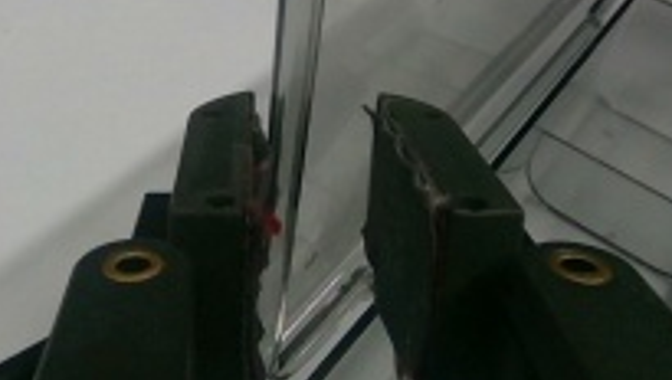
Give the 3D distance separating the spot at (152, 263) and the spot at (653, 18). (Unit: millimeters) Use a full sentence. The distance from the spot at (152, 263) to the spot at (653, 18) is 205 mm.
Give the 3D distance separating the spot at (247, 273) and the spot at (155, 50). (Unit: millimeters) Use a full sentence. The distance from the spot at (247, 273) to the spot at (155, 50) is 184 mm.
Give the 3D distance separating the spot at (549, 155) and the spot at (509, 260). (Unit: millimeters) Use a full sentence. The distance from the spot at (549, 155) to the spot at (509, 260) is 146 mm.
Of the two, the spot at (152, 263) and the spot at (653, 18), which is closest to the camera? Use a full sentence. In this photo, of the spot at (152, 263) and the spot at (653, 18), the one closer to the camera is the spot at (152, 263).
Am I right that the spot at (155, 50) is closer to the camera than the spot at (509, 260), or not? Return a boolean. false
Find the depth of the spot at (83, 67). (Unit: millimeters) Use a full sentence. Looking through the camera, the spot at (83, 67) is about 231 mm away.
